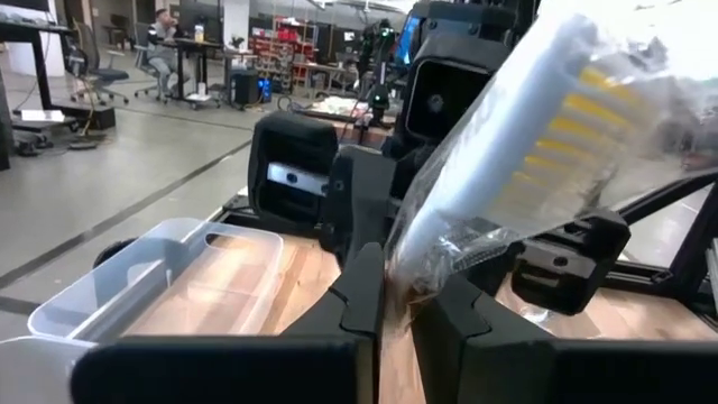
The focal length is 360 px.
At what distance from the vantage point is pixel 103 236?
2.102 meters

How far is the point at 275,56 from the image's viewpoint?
16.987 ft

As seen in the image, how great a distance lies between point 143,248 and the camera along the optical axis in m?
0.396

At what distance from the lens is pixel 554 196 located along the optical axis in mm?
66

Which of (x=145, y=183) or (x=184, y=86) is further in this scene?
(x=184, y=86)

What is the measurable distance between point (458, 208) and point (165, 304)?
1.356 feet

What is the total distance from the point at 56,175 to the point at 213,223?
3.165 meters

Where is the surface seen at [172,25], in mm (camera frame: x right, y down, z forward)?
(-2599, -2470, 4943)

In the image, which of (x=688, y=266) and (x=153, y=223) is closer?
(x=688, y=266)

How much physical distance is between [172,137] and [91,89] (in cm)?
139.6

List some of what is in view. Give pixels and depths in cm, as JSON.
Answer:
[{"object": "wrapper", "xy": [406, 264], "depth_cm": 8.1}]

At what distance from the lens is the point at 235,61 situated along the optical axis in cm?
528.6

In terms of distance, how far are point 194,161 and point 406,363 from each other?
3641 millimetres

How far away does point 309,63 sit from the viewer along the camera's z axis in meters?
5.092

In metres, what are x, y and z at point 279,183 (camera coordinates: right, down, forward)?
(-0.046, -0.012, 0.204)

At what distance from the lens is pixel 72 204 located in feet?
7.878

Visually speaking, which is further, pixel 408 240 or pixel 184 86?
pixel 184 86

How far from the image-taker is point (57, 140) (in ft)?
11.290
